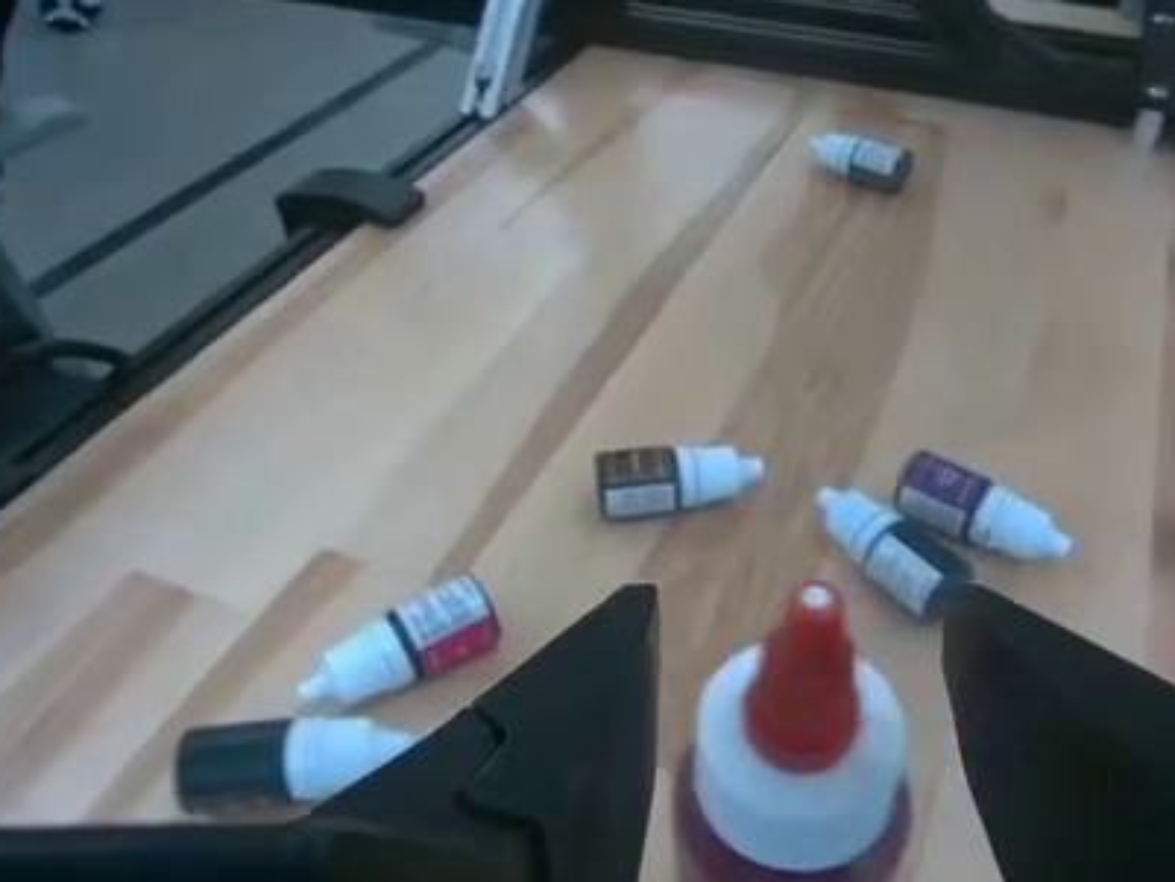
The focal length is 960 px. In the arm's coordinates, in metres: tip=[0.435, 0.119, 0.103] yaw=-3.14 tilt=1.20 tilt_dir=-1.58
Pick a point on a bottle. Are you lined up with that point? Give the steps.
Bottle: at (438, 628)
Where the gripper would land if it went straight down: (802, 617)
Offset right in the image ≈ -0.072 m
Offset up in the image ≈ 0.074 m
Image right, in the arm's axes = (cos(yaw), sin(yaw)) = (cos(-3.14), sin(-3.14)) = (-1.000, -0.002)
Image up, in the arm's axes = (-sin(yaw), cos(yaw)) = (0.002, -1.000)
Move = offset right × image right + offset up × image up = -0.072 × (-1.000, -0.002) + 0.074 × (0.002, -1.000) = (0.072, -0.074) m
Goal = tip + move = (0.435, 0.119) + (0.072, -0.074) = (0.507, 0.045) m
Distance to move = √(0.072² + (-0.074)²) = 0.103 m
Lined up (within 0.02 m)? 0.103 ≥ 0.02, so no
